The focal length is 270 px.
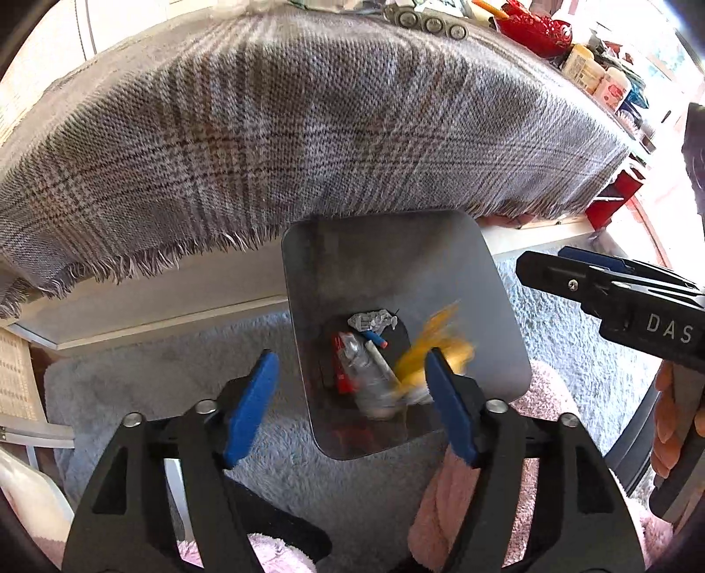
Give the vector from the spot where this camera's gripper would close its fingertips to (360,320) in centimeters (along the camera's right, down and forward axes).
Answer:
(0.5, -0.8, 7.0)

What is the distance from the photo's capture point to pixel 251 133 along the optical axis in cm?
12.1

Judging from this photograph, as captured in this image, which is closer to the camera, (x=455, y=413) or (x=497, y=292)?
(x=455, y=413)

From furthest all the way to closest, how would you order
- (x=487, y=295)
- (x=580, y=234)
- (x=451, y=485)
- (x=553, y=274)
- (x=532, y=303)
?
(x=580, y=234), (x=532, y=303), (x=451, y=485), (x=487, y=295), (x=553, y=274)

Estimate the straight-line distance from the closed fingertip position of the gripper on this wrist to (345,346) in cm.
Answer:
5.9

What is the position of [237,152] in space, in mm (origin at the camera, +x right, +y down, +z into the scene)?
(-65, -74, 129)

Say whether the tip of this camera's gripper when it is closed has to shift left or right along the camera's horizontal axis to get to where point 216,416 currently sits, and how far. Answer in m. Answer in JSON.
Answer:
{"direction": "left", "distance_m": 0.042}

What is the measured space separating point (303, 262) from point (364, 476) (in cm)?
33.0

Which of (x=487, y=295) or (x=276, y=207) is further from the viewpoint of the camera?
(x=487, y=295)

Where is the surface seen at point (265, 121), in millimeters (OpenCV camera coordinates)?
(-46, -85, 117)

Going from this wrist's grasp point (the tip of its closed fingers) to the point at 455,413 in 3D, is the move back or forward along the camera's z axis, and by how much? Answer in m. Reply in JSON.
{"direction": "back", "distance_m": 0.053}

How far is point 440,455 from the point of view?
35.0cm

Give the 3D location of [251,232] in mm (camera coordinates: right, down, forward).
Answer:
(-81, -41, 201)

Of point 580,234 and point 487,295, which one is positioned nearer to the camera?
point 487,295

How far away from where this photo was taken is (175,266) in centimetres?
20.1

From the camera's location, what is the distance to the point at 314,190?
0.589 ft

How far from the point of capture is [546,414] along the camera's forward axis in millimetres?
262

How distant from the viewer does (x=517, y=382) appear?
0.193 meters

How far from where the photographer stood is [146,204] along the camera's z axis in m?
0.131

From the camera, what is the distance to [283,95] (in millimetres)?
106

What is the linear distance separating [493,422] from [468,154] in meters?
0.190

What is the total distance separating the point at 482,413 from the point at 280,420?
0.358m

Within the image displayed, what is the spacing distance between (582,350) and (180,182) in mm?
777

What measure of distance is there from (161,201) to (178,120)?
61mm

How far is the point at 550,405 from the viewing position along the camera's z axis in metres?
0.271

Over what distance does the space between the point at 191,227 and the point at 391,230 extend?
16.5cm

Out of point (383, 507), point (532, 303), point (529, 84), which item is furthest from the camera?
point (532, 303)
